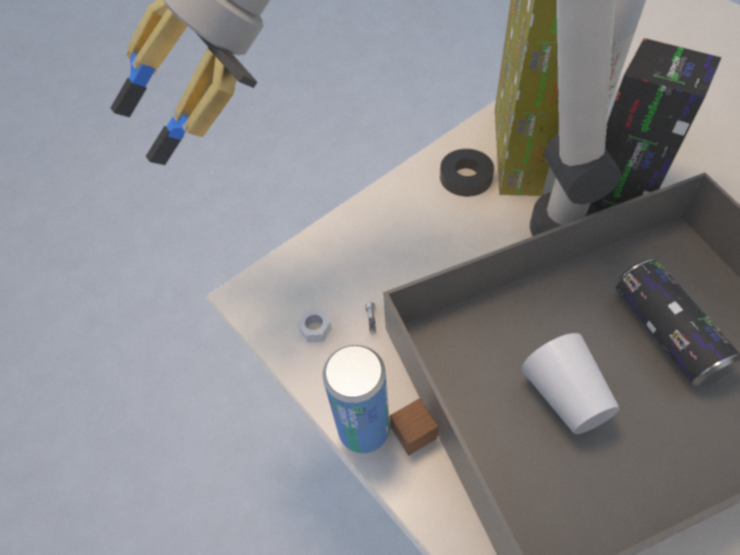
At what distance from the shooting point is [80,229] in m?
1.581

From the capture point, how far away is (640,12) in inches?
26.48

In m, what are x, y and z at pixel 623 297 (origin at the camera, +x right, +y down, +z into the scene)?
(0.278, 0.022, 0.641)

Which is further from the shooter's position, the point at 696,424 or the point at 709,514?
the point at 696,424

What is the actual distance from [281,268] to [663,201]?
0.456m

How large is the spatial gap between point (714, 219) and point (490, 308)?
28.0 centimetres

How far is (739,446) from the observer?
56.2cm

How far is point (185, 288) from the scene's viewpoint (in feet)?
4.761

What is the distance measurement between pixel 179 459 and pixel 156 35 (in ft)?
3.156

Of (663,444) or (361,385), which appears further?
(663,444)

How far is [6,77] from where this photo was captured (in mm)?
2001

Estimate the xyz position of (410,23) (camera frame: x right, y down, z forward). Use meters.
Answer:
(0.141, -0.888, 2.051)

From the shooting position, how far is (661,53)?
0.605 meters

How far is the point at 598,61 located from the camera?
1.637 feet

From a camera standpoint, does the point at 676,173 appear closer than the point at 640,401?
No

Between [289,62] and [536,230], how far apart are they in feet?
4.906

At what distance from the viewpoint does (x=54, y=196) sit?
65.33 inches
